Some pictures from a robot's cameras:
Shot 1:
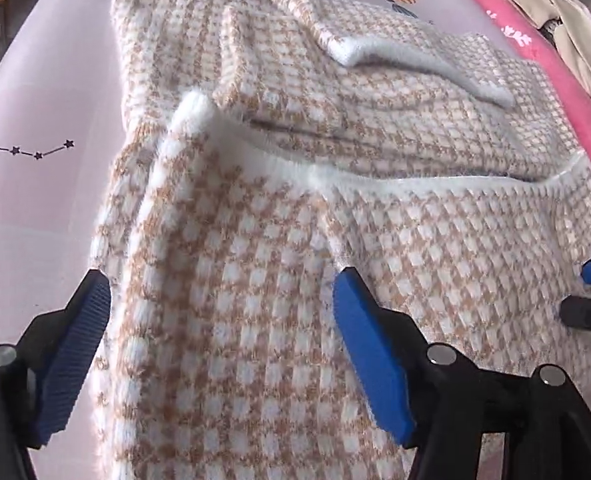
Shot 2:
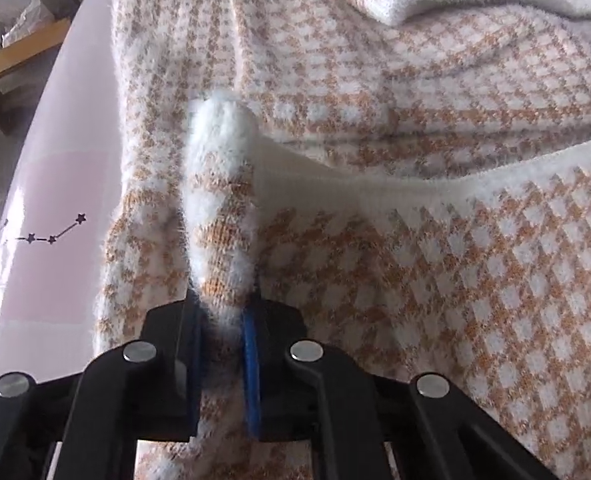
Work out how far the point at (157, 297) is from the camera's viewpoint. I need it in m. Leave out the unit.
0.142
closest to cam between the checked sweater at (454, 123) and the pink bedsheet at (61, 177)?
checked sweater
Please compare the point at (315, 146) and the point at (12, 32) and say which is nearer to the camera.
point at (315, 146)
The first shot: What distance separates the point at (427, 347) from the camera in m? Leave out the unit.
0.087
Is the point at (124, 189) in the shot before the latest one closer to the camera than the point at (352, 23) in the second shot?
Yes
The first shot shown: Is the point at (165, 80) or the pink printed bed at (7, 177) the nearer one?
pink printed bed at (7, 177)
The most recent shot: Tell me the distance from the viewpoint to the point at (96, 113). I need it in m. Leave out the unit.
0.207
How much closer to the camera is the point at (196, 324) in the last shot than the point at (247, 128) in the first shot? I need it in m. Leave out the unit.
0.107
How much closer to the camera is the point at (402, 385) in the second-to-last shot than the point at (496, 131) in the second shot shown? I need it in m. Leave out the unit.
0.079
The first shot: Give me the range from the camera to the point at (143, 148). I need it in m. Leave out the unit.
0.168
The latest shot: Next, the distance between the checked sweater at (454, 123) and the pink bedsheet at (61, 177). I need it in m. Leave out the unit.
0.194
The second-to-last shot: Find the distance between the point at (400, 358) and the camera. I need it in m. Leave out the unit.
0.083
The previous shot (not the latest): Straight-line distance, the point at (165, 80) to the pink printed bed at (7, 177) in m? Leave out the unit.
0.099
